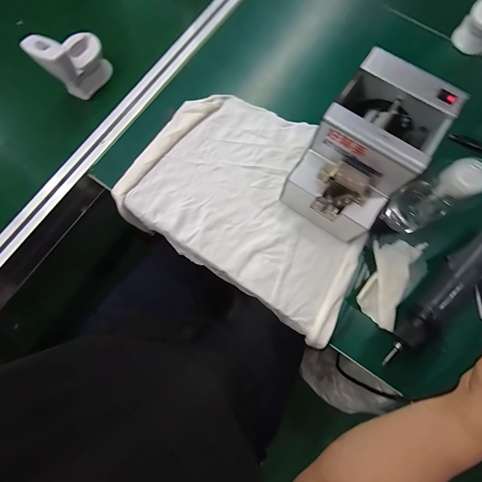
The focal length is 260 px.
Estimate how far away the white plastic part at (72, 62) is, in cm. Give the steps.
Opposite edges: (27, 35), (92, 96)
True size ≈ 15.0 cm
Size in the image = √((92 - 27)² + (96 - 35)²) = 89 px
Distance = focal length · true size / size in the image = 260 · 15.0 / 89 = 43.8 cm
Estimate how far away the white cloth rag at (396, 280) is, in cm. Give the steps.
Opposite edges: (404, 241), (378, 327)
True size ≈ 13.1 cm
Size in the image = √((404 - 378)² + (327 - 241)²) = 90 px
Distance = focal length · true size / size in the image = 260 · 13.1 / 90 = 37.8 cm
